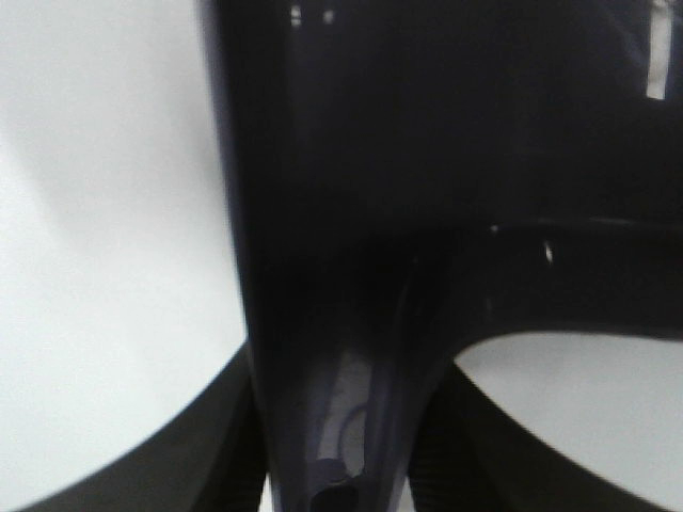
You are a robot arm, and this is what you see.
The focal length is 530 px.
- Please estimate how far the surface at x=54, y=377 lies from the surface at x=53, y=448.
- 4.6 centimeters
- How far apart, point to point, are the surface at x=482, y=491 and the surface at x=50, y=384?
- 11.0 centimeters
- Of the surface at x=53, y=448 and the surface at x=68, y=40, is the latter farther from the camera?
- no
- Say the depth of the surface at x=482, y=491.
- 6.5 centimeters
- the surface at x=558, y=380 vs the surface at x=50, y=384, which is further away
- the surface at x=50, y=384
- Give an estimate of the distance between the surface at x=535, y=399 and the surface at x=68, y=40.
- 10.4 centimeters
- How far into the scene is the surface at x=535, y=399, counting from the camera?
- 10.9 centimeters
